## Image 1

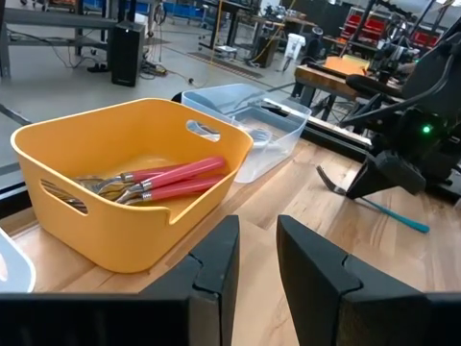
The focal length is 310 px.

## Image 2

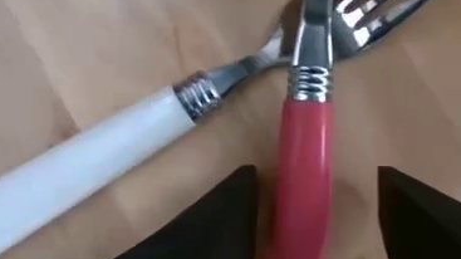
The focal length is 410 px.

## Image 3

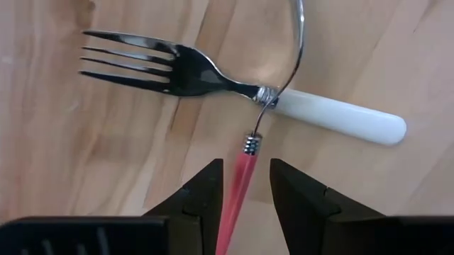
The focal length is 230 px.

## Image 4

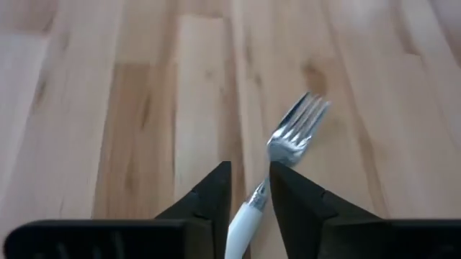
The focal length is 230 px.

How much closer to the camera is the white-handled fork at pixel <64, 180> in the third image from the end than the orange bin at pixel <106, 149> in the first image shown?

0.233 metres.

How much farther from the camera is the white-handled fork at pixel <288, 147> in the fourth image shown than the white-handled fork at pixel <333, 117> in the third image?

0.030 metres.

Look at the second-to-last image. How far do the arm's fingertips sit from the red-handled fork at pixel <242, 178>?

About 0.023 metres.

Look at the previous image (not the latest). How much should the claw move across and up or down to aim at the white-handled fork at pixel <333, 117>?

0.049 metres to the right / 0.018 metres up.

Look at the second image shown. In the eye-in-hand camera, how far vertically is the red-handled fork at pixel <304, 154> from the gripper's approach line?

0.013 metres up.

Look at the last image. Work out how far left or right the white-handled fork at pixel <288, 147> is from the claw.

0.028 metres to the right.

